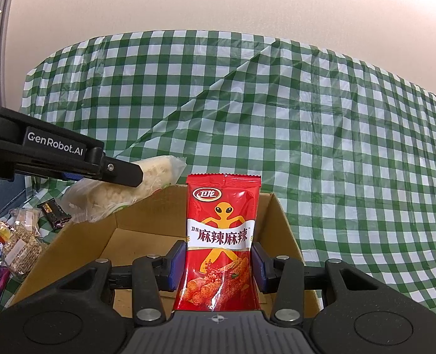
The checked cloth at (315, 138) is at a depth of 21.2 in.
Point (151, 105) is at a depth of 22.2 in.
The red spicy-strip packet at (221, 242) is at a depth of 5.7 in.
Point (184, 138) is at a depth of 21.2 in.
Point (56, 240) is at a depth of 8.6 in.
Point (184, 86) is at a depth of 22.0 in.
